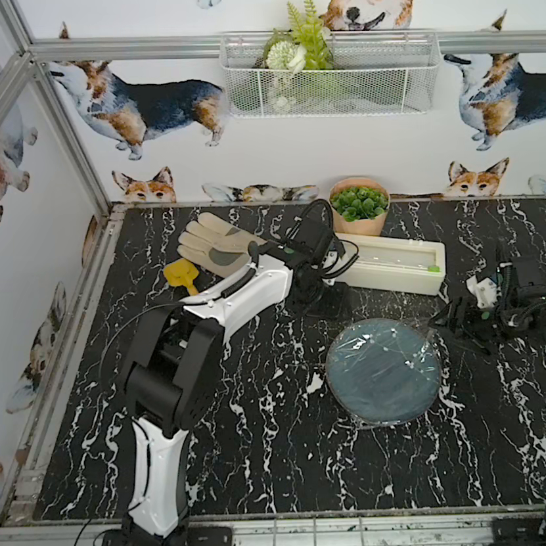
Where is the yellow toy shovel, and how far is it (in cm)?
(181, 273), 108.9 cm
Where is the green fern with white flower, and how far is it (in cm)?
(302, 45), 83.4 cm
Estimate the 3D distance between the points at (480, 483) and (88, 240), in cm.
101.2
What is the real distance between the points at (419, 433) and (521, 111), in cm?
72.5
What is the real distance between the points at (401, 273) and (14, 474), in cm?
81.2
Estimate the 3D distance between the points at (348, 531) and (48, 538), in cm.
47.7
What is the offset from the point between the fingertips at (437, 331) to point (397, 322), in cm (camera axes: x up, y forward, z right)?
0.9, 4.5, -7.1
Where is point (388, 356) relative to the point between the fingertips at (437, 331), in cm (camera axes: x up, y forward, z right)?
-5.2, 1.8, -9.1
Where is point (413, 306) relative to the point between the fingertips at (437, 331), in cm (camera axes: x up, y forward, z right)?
3.4, 11.0, -2.5
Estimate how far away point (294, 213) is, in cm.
123.4
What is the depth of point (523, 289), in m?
0.76
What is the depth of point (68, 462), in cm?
84.7
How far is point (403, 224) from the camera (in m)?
1.20
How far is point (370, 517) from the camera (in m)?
0.81
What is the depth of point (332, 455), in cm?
84.8
